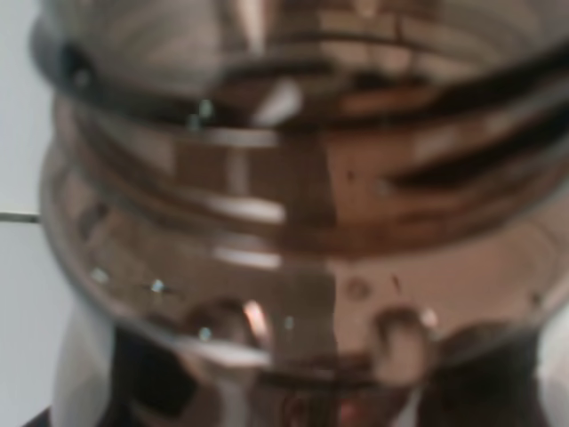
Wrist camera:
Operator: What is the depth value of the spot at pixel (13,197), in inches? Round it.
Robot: 12 inches
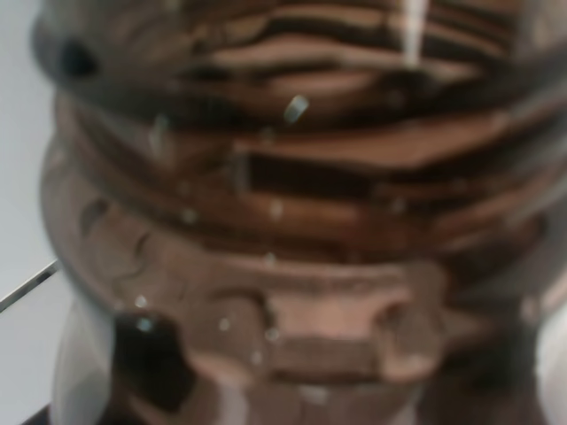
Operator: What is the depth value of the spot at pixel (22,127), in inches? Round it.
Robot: 14 inches
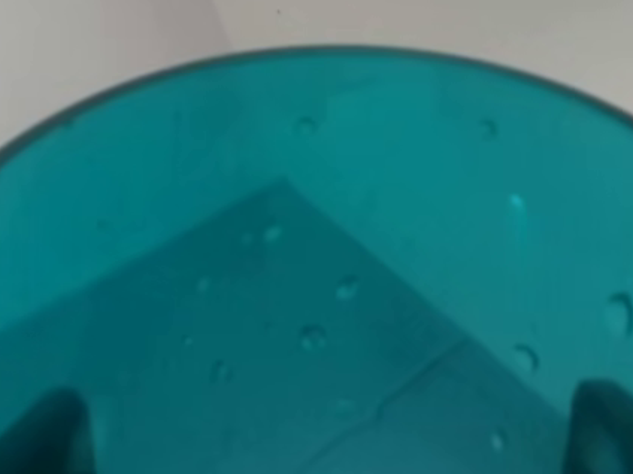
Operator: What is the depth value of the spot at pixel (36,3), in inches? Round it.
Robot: 18 inches
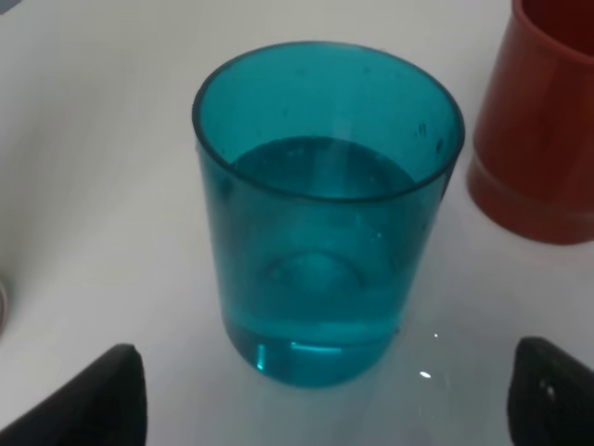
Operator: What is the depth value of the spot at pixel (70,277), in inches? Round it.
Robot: 9 inches
